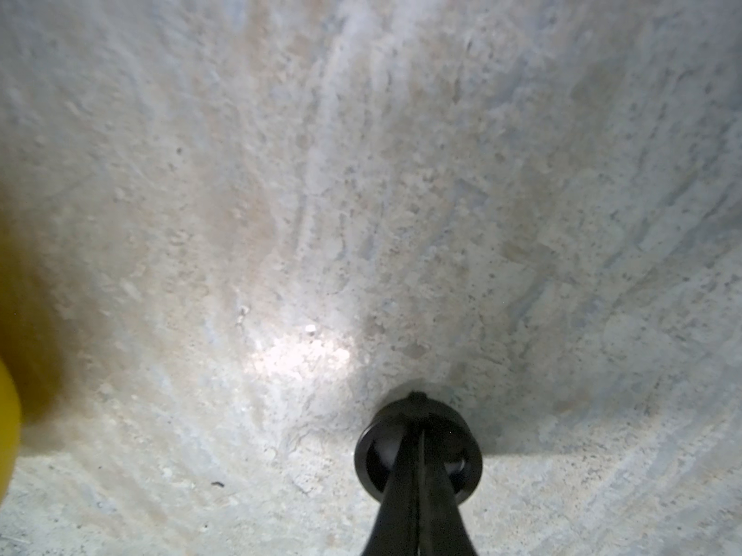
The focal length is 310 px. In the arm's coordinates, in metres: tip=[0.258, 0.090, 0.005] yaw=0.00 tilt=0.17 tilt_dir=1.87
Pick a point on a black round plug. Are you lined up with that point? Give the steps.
Black round plug: pixel (373, 458)
Going straight down, the gripper lands at: (413, 443)
Gap right in the picture ≈ -0.012 m
Gap up in the picture ≈ -0.001 m
Picture right, in the arm's axes = (cos(yaw), sin(yaw)) = (cos(0.00), sin(0.00)) = (1.000, 0.000)
Picture up, in the arm's axes = (-sin(yaw), cos(yaw)) = (0.000, 1.000)
Move = gap right × picture right + gap up × picture up = -0.012 × (1.000, 0.000) + (-0.001) × (0.000, 1.000) = (-0.012, -0.001) m
Goal = tip + move = (0.258, 0.090) + (-0.012, -0.001) = (0.246, 0.089) m
Distance to move = √((-0.012)² + (-0.001)²) = 0.012 m
Lined up (within 0.02 m)? 0.012 < 0.02, so yes
